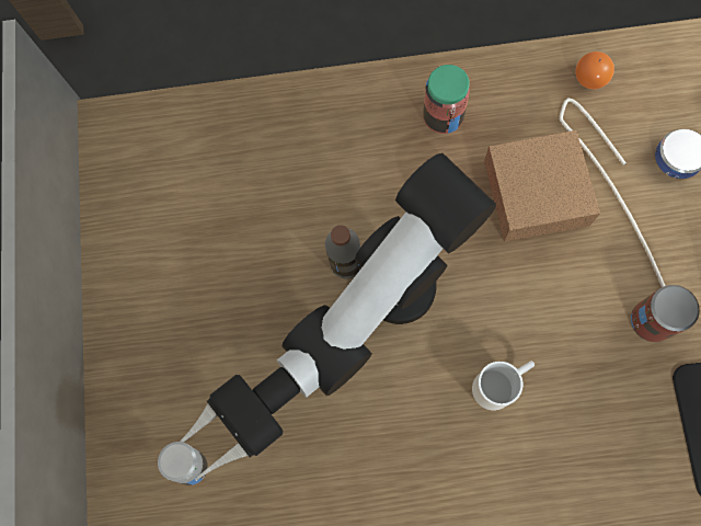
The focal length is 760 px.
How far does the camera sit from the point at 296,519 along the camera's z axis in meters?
1.22

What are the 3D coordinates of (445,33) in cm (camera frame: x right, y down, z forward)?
(29.0, -70.2, 231.3)

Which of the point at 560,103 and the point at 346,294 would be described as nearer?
the point at 346,294

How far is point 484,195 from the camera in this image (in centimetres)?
103.0

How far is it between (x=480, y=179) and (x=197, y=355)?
0.59 metres

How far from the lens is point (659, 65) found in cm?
140.4

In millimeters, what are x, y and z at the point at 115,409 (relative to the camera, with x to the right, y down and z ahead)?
(-398, 248, 1281)

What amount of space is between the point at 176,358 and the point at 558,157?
0.74 meters

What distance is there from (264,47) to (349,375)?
1451 mm

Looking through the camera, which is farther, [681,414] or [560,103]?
[560,103]

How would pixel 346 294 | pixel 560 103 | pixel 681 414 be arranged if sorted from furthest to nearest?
pixel 560 103, pixel 681 414, pixel 346 294

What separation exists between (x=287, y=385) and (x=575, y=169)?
607mm

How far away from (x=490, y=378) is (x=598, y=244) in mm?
305

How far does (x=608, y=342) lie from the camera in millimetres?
1272

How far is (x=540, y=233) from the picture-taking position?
4.329ft

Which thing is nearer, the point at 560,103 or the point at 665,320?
the point at 665,320

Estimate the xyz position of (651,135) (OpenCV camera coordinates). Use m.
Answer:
(0.544, -0.231, 1.367)

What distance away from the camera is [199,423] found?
1124 millimetres

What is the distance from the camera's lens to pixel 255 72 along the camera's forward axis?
230.8 cm

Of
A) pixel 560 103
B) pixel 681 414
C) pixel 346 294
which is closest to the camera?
pixel 346 294

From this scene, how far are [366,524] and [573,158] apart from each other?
0.70m

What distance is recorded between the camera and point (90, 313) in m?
1.33

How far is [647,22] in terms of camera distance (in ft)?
7.52
